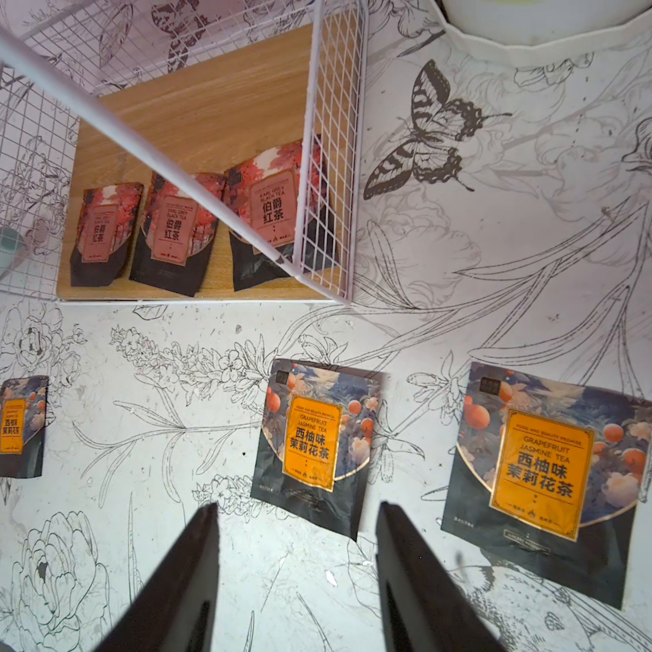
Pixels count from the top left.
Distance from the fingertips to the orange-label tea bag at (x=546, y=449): 15.6 cm.
